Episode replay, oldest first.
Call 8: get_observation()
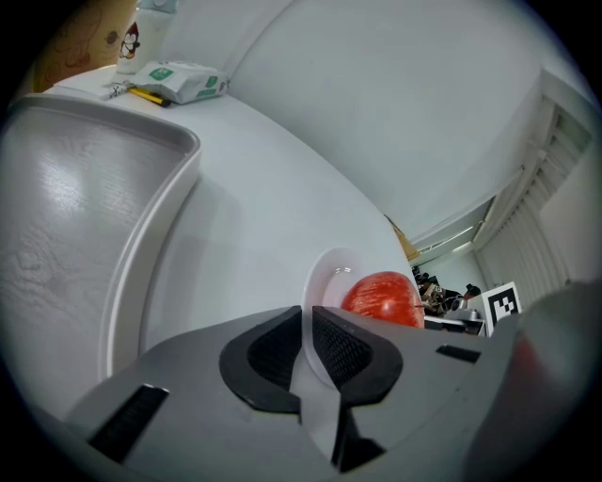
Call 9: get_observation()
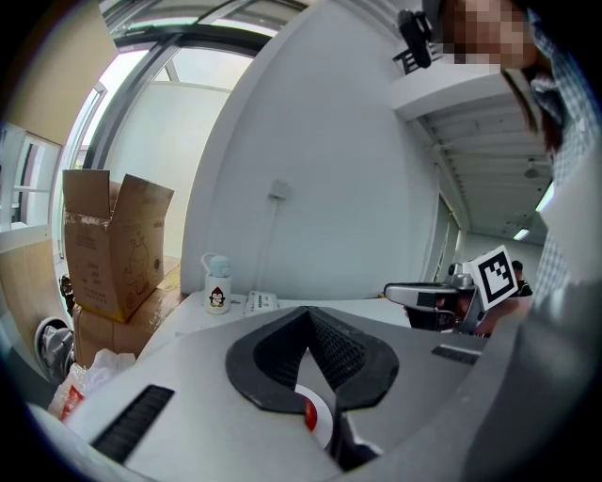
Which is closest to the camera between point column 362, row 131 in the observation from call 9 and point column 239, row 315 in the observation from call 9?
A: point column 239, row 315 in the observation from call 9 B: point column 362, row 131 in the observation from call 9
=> A
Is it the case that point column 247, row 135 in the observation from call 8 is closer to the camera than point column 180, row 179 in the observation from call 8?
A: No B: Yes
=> A
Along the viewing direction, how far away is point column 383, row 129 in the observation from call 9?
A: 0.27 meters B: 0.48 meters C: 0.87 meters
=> C
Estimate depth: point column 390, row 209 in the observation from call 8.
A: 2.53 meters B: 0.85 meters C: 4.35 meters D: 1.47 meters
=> B
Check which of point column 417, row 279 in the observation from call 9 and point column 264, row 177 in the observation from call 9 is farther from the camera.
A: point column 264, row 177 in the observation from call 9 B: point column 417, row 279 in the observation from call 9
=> B
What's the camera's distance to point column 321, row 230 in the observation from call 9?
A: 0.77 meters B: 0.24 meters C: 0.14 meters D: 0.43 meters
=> A
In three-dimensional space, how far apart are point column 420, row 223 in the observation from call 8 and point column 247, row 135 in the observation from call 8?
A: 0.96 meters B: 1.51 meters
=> B
